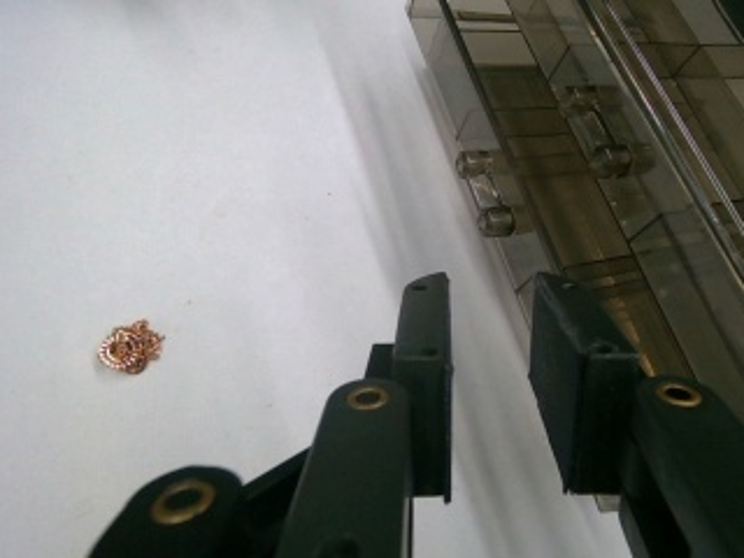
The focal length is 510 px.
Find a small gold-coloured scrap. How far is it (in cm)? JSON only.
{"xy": [131, 345], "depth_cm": 17.7}
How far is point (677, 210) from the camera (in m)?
0.15
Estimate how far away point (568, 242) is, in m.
0.18
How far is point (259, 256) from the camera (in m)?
0.20
